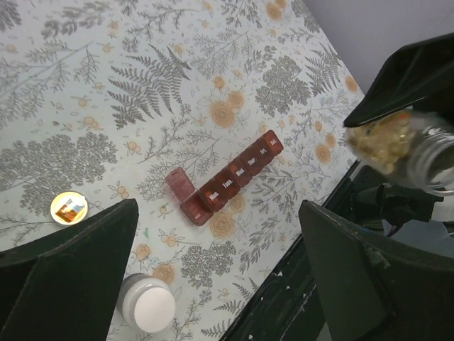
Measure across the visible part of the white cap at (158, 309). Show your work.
Real size ≈ 3.7 cm
Endpoints: (134, 309), (174, 309)
Size in pixels = 174 − 134 = 40 px
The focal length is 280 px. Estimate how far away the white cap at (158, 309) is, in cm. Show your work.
Depth = focal length × real size ÷ size in pixels = 280 × 3.7 ÷ 40 = 25.9 cm
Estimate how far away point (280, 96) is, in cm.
51.4
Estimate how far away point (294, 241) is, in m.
0.461
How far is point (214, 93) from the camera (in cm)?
44.5
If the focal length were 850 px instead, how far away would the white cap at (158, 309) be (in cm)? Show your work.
Depth = focal length × real size ÷ size in pixels = 850 × 3.7 ÷ 40 = 78.6 cm
